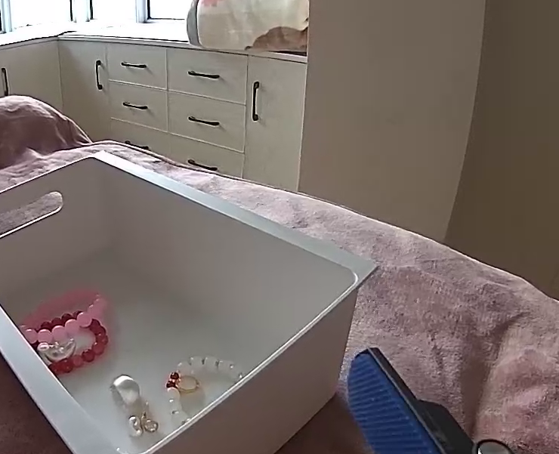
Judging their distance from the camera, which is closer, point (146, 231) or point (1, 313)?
point (1, 313)

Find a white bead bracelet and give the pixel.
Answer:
(201,374)

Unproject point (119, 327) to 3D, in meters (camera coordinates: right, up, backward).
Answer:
(-0.127, -0.082, -0.353)

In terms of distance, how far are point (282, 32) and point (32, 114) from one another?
88.7cm

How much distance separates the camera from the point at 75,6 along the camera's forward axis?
2563 mm

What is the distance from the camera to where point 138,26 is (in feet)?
6.869

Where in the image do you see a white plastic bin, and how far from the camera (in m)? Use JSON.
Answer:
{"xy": [239, 219], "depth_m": 0.305}

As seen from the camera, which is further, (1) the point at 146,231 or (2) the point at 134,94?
(2) the point at 134,94

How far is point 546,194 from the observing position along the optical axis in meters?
0.912

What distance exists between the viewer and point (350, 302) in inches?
9.82

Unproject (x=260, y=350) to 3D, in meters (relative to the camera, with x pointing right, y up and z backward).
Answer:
(-0.011, -0.089, -0.329)

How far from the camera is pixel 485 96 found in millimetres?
843

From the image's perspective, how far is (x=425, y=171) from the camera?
3.154ft

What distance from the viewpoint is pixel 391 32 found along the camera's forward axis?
0.875 metres

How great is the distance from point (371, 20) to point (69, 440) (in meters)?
0.932

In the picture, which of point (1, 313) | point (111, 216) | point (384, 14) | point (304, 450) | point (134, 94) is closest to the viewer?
point (1, 313)

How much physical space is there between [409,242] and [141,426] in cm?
31.9

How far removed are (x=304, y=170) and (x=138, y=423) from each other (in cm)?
90.2

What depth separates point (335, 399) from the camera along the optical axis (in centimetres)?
29.6
